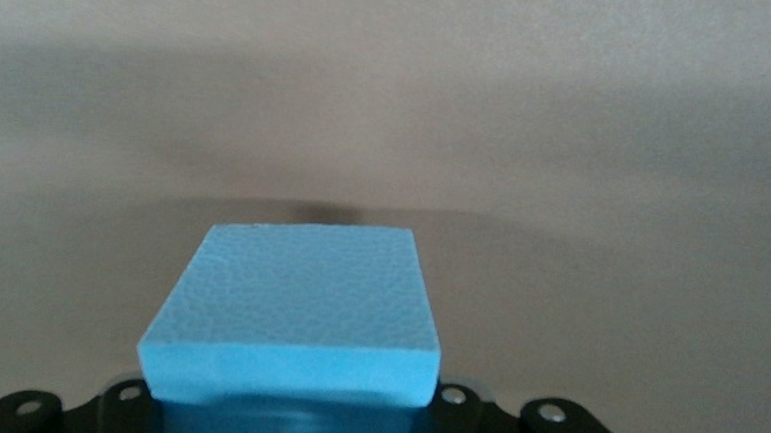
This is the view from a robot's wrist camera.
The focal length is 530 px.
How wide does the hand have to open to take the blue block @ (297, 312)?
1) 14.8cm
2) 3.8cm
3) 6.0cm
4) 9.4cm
3

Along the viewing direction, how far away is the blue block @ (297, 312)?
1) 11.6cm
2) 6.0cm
1

